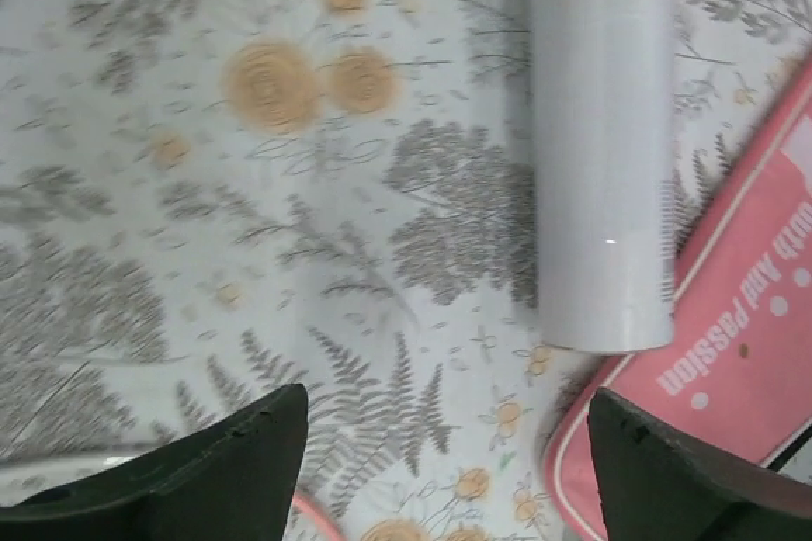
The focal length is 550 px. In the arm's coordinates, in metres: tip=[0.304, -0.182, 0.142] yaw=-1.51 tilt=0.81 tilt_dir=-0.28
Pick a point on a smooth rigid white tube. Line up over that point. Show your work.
Smooth rigid white tube: at (600, 37)
Going straight down, the gripper lands at: (360, 336)
Gap right in the picture ≈ 0.092 m
Gap up in the picture ≈ 0.133 m
Picture right, in the arm's axes = (cos(yaw), sin(yaw)) = (cos(-1.51), sin(-1.51)) = (0.061, -0.998)
Picture up, in the arm's axes = (-sin(yaw), cos(yaw)) = (0.998, 0.061)
Move = gap right * picture right + gap up * picture up = 0.092 * (0.061, -0.998) + 0.133 * (0.998, 0.061) = (0.138, -0.084) m
New position = tip + move = (0.304, -0.182) + (0.138, -0.084) = (0.442, -0.266) m
Length of the move = sqrt(0.138^2 + (-0.084)^2) = 0.162 m
Lined up before the move (within 0.02 m)? 0.162 >= 0.02, so no
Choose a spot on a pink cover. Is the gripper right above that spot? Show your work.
Pink cover: at (788, 294)
Going straight down, the gripper lands at: (360, 336)
Gap right in the picture ≈ 0.249 m
Gap up in the picture ≈ 0.022 m
Picture right, in the arm's axes = (cos(yaw), sin(yaw)) = (cos(-1.51), sin(-1.51)) = (0.061, -0.998)
Picture up, in the arm's axes = (-sin(yaw), cos(yaw)) = (0.998, 0.061)
Move = gap right * picture right + gap up * picture up = 0.249 * (0.061, -0.998) + 0.022 * (0.998, 0.061) = (0.037, -0.247) m
New position = tip + move = (0.304, -0.182) + (0.037, -0.247) = (0.341, -0.429) m
Length of the move = sqrt(0.037^2 + (-0.247)^2) = 0.250 m
Lined up (within 0.02 m)? 0.250 >= 0.02, so no
